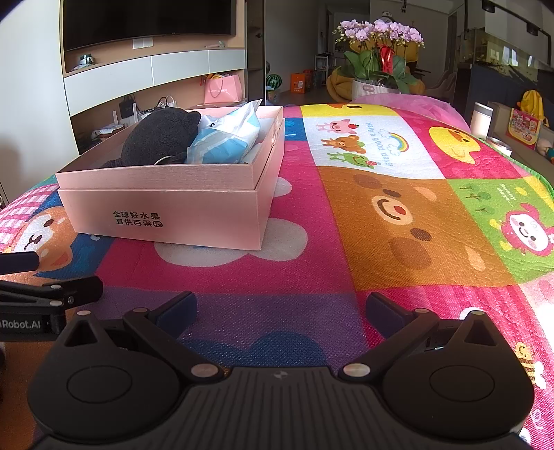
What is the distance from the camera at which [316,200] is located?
242mm

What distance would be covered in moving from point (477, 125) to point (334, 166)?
642 mm

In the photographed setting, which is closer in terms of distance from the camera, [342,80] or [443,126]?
[443,126]

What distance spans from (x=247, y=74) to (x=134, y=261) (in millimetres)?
2368

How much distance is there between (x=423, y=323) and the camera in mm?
74

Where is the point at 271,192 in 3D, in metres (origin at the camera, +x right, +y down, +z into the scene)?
(-0.008, -0.035, 0.226)

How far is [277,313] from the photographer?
0.481 feet

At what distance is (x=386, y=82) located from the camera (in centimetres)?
89.7

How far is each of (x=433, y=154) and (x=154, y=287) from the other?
1.361 ft

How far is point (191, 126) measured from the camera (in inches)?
8.79

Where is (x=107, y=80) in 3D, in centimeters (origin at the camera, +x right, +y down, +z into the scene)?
(-84.9, -74.6, 89.0)

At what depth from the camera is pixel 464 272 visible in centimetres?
17.9

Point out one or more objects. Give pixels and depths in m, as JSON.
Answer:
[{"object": "white cup", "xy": [482, 119], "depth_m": 0.545}, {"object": "colourful mat", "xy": [398, 215], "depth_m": 0.228}, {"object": "potted orchid", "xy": [377, 62], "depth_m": 0.889}, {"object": "plush", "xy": [159, 137], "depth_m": 0.202}]

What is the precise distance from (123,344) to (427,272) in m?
0.19

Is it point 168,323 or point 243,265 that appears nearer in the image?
point 168,323

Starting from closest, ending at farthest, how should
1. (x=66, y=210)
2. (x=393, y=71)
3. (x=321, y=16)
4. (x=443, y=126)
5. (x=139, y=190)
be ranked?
(x=139, y=190)
(x=66, y=210)
(x=443, y=126)
(x=393, y=71)
(x=321, y=16)

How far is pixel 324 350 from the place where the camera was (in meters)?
0.13

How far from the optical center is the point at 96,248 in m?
0.19
